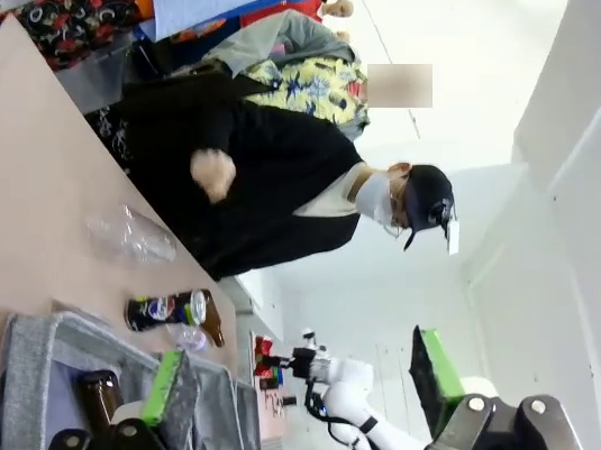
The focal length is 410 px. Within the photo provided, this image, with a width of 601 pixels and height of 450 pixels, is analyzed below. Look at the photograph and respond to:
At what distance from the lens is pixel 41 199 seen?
1.444 feet

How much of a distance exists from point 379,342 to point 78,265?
3.59m

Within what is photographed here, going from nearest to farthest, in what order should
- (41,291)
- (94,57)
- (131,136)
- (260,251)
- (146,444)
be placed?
(146,444)
(41,291)
(260,251)
(131,136)
(94,57)

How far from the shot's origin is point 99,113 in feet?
4.71

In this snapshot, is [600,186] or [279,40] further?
[600,186]

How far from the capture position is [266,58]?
1298mm

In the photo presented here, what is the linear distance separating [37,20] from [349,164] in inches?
33.91

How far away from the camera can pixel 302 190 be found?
1.06m

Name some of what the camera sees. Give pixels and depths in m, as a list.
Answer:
- black can [170, 310]: 0.628 m

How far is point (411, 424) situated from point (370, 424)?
2.76 m

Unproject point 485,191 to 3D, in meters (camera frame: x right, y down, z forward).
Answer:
(1.307, -0.245, 2.671)

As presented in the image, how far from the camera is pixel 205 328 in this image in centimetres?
100.9

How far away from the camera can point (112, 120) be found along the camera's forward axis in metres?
1.41

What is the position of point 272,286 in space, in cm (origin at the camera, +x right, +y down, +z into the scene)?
(-20.9, 46.2, 302.5)

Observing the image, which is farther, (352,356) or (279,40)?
(352,356)

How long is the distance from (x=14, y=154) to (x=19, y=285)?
0.15 metres

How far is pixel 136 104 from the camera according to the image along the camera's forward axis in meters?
1.29

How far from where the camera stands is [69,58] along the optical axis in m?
0.86
